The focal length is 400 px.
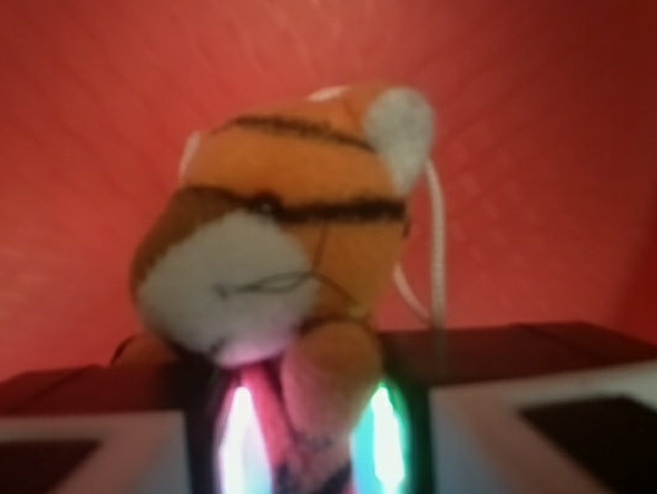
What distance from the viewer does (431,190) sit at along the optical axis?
103 millimetres

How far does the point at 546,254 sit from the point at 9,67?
0.471ft

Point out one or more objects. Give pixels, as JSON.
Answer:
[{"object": "plush tiger", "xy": [288, 253]}]

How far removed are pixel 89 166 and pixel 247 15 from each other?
0.050 m

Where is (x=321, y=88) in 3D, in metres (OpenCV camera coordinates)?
(-0.001, -0.037, 0.093)

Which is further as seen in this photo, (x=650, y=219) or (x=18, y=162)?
(x=650, y=219)

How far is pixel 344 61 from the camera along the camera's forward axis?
92 millimetres

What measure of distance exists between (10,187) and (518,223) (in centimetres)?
12.9

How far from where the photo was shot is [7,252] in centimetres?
9.2

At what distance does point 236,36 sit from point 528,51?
7.0 cm

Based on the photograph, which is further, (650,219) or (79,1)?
(650,219)

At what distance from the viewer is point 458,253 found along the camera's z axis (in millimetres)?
109

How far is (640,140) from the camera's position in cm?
10.7

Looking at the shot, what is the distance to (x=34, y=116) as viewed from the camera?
3.35 inches

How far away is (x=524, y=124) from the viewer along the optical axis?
0.334ft

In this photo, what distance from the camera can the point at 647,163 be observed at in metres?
0.109

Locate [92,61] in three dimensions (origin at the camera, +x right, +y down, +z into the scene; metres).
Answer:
(-0.053, -0.041, 0.084)

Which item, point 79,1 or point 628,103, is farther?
point 628,103
